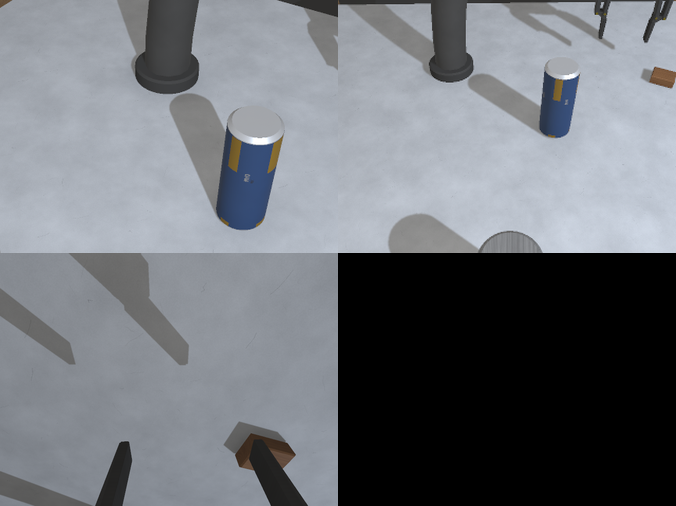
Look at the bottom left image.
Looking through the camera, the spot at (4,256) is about 11.8 centimeters away.
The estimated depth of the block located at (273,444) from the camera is 18.1 centimeters.
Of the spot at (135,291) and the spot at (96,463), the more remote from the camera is the spot at (96,463).
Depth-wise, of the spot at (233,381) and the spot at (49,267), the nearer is the spot at (49,267).
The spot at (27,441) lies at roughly 20.1 centimeters from the camera.
